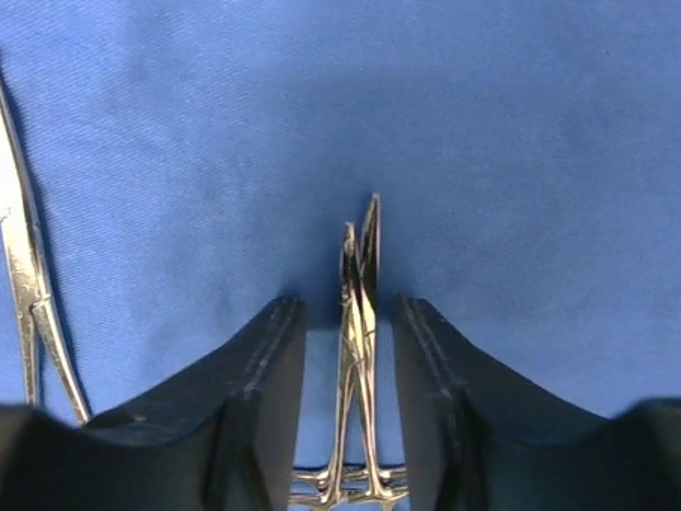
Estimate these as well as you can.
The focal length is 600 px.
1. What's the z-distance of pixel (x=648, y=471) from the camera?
Approximately 3.2 cm.
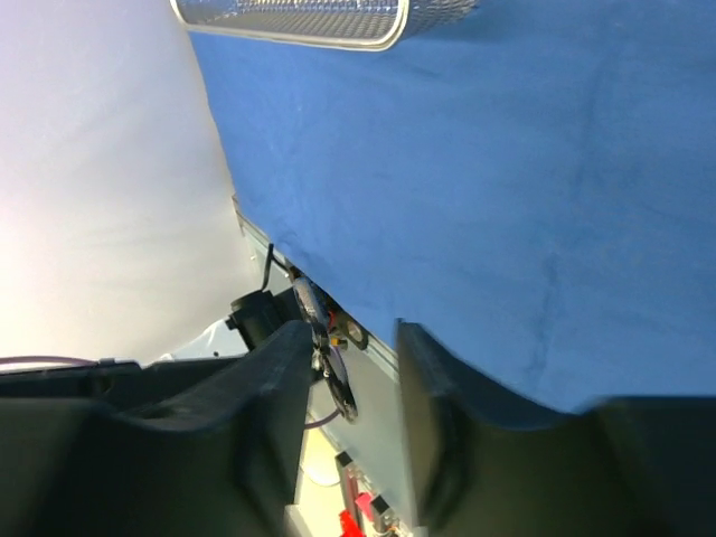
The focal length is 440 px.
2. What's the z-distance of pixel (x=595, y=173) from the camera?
Approximately 22.3 cm.
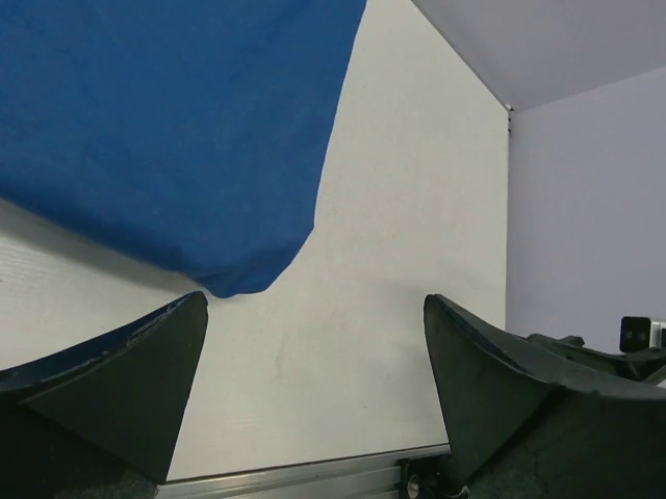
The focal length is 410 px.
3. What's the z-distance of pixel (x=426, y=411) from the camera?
Approximately 60.1 cm.
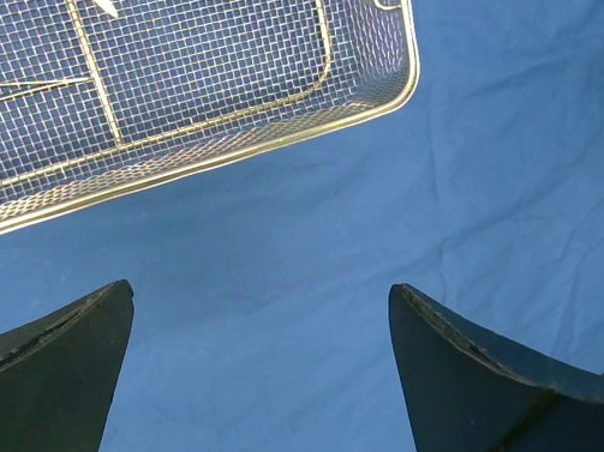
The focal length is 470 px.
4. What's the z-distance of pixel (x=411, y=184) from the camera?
Approximately 38.7 cm.
